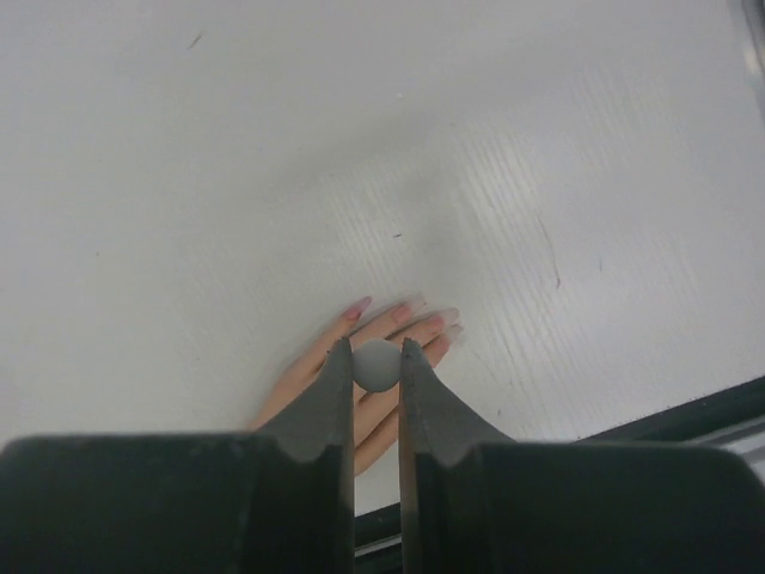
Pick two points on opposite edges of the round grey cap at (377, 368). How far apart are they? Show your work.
Physical size ≈ 1.6 cm
Endpoints: (377, 340), (377, 392)
Size in pixels = 392 - 340 = 52 px
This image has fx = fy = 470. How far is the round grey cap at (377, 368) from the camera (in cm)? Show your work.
Distance from the camera = focal length * physical size / size in pixels = 470 * 1.6 / 52 = 14.5 cm
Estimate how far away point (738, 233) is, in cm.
28.0
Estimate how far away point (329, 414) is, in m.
0.086
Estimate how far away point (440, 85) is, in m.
0.280
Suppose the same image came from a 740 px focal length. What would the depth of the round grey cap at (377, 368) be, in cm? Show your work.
Distance from the camera = focal length * physical size / size in pixels = 740 * 1.6 / 52 = 22.8 cm
